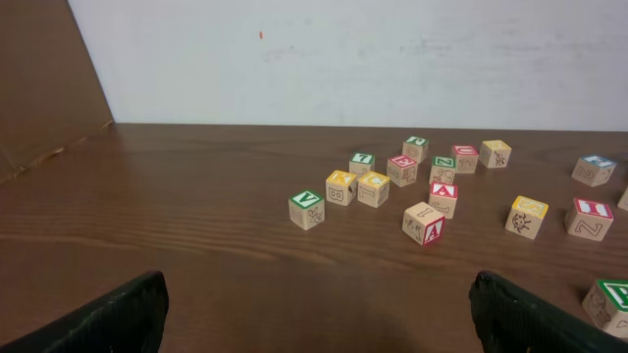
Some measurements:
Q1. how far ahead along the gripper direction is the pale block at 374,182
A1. I'd say 27.5 cm.

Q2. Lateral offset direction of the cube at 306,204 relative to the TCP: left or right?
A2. Left, as far as I can tell.

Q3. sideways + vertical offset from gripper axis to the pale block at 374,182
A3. The sideways and vertical offset from the gripper's axis to the pale block at 374,182 is 7.1 cm to the right and 10.5 cm down.

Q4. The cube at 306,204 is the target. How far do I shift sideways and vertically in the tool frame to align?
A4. The sideways and vertical offset from the gripper's axis to the cube at 306,204 is 1.1 cm to the left and 11.2 cm down.

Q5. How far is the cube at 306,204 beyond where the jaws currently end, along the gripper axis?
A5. 23.5 cm ahead.

